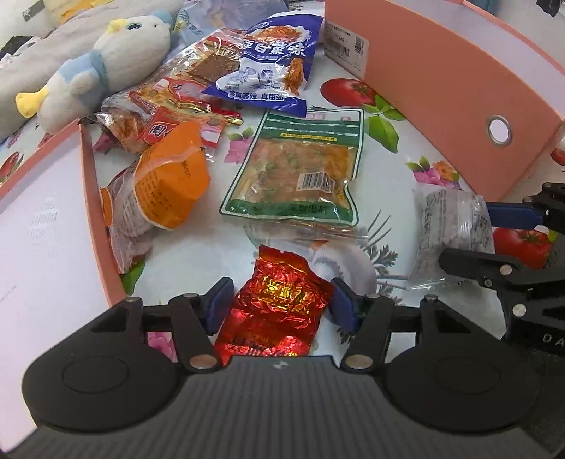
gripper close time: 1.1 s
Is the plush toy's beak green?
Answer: No, the plush toy's beak is yellow.
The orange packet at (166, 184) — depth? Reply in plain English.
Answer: 165mm or so.
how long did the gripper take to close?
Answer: 1.1 s
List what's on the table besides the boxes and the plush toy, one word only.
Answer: Packets
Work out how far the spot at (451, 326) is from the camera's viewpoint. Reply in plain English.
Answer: That's 74mm.
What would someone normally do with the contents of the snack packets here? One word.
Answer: Eat
